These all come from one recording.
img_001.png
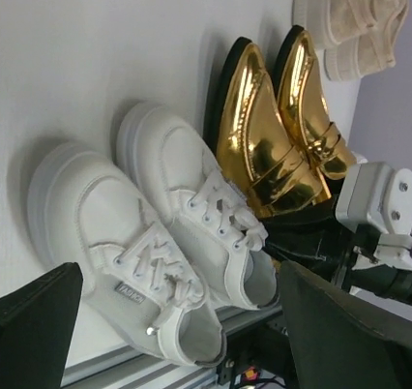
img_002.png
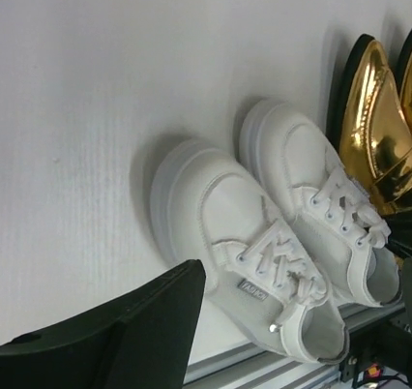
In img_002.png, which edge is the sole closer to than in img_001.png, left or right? right
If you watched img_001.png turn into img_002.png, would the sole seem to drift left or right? right
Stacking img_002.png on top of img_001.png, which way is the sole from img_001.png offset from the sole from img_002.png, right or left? left
